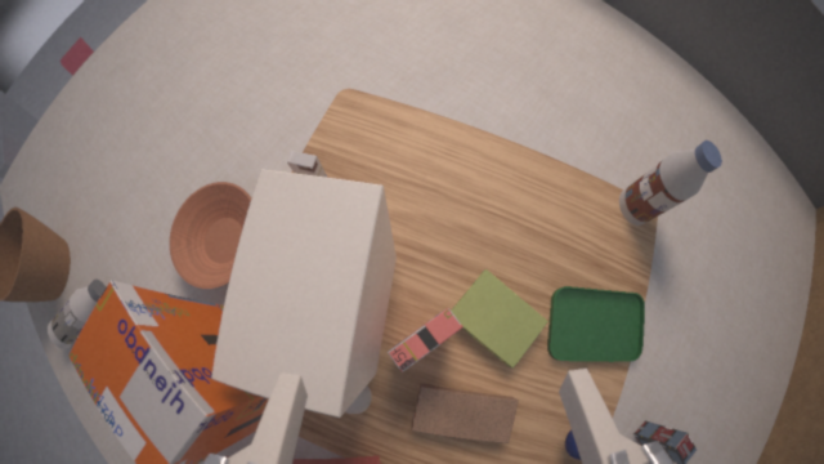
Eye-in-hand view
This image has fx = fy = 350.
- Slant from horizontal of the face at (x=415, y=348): 0°
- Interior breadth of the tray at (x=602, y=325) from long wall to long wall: 3.1 in
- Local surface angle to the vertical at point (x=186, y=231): 46°
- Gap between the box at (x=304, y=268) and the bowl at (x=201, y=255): 2.8 in
